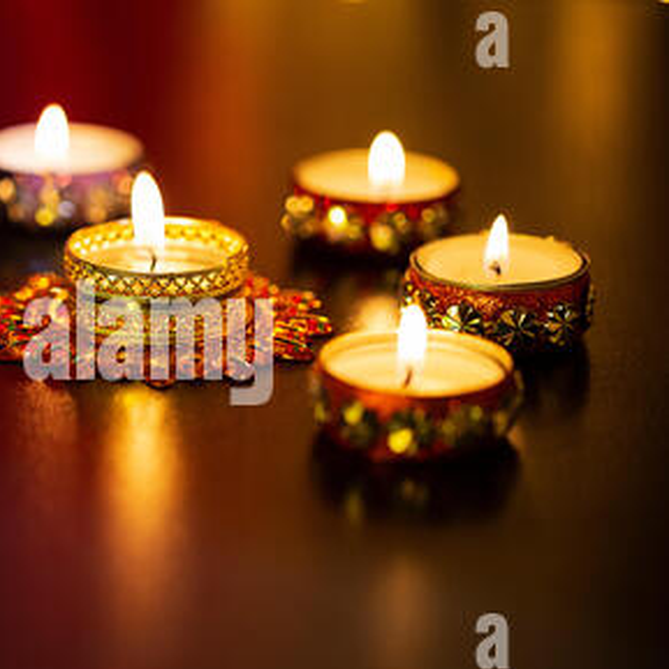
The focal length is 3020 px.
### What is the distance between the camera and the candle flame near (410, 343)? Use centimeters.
60.2 centimeters

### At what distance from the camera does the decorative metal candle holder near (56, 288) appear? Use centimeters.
69.3 centimeters

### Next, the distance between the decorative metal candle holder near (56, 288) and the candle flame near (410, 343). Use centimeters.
11.8 centimeters

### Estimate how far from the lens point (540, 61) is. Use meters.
0.891 meters

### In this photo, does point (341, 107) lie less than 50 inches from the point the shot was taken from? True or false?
true

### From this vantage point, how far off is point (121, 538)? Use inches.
22.5 inches

